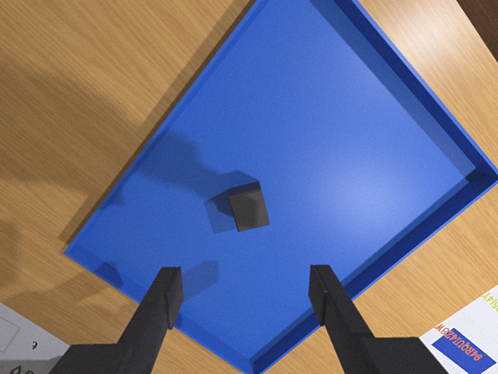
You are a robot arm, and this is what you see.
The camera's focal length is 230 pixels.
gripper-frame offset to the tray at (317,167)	right by 5.6 cm, up by 4.7 cm, forward by 7.1 cm
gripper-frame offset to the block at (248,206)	right by 0.2 cm, up by 2.4 cm, forward by 4.9 cm
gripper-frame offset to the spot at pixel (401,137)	right by 11.7 cm, up by 7.0 cm, forward by 6.9 cm
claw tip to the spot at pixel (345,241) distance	11.3 cm
